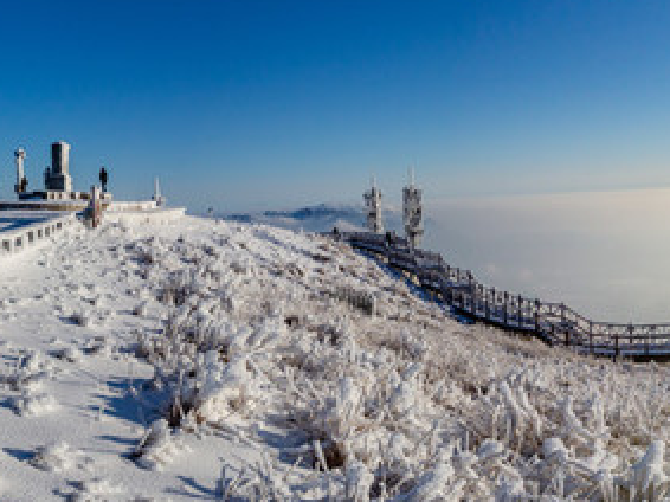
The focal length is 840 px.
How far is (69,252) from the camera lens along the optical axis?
18165 mm

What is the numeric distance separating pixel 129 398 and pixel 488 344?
1384 cm

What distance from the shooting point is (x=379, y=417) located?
20.9ft

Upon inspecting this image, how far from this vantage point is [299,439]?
6.03 m

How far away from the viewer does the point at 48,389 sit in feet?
21.2

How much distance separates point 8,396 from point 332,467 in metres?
2.53

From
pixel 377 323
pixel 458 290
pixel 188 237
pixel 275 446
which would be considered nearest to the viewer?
pixel 275 446

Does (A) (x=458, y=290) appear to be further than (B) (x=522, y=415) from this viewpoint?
Yes

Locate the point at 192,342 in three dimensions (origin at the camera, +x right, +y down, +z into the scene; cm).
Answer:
(-142, 92, 839)

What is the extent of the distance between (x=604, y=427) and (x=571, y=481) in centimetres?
165

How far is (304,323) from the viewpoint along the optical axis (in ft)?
38.0

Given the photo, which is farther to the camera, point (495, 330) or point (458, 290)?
point (458, 290)

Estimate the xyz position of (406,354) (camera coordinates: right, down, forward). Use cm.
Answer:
(94, 138, 1112)

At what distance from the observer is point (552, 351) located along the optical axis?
71.0 ft

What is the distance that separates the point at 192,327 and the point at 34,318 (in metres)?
2.04

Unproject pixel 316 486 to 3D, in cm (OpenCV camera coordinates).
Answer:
(-11, 141, 498)

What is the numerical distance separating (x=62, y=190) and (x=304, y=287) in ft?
62.8

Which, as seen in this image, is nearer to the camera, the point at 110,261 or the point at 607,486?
the point at 607,486

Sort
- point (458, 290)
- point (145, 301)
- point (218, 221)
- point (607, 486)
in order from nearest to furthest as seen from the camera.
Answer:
point (607, 486), point (145, 301), point (458, 290), point (218, 221)

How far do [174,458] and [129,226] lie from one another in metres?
23.3

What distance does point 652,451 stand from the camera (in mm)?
4900

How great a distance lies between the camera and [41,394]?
6.23m

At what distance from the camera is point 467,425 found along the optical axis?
683cm
